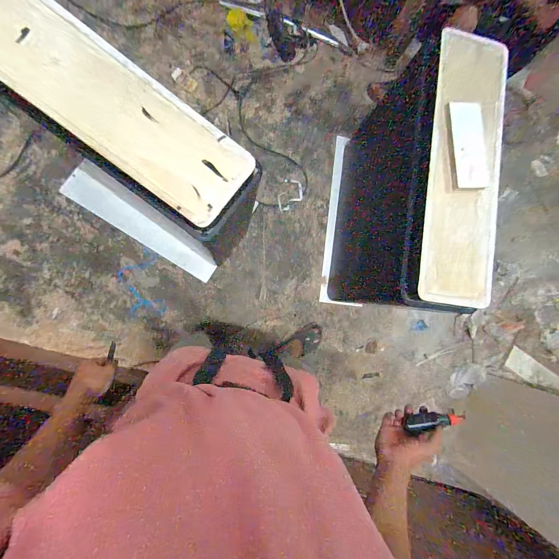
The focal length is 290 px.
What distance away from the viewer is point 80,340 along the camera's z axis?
122.8 cm

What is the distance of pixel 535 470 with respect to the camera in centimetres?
107.1

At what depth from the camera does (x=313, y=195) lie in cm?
143.2

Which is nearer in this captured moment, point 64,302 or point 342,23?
point 64,302

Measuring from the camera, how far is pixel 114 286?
1.277 meters

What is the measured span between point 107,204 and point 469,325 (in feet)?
5.975

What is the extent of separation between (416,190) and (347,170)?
64.0 centimetres

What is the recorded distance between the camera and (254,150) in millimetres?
1398

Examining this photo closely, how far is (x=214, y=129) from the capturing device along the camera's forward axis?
0.680 meters

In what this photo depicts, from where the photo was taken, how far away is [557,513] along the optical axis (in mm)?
886

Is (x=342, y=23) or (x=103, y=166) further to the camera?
(x=342, y=23)

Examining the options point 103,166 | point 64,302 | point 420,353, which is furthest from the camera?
point 420,353

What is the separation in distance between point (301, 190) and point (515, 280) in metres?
1.205

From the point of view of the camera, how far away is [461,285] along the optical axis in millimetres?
774

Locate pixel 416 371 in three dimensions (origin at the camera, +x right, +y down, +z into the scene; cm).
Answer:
(70.8, 47.3, 151.3)

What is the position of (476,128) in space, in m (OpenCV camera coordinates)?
(0.547, -0.419, 0.814)

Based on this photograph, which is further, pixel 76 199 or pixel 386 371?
pixel 386 371

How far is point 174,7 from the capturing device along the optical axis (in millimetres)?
1369

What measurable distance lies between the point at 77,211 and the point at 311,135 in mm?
1126

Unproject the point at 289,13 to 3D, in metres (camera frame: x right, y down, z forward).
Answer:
(0.049, -1.272, 1.402)

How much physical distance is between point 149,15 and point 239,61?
450 millimetres

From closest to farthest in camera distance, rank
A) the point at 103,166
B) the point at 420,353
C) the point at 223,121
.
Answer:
the point at 103,166, the point at 223,121, the point at 420,353

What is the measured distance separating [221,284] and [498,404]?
55.93 inches
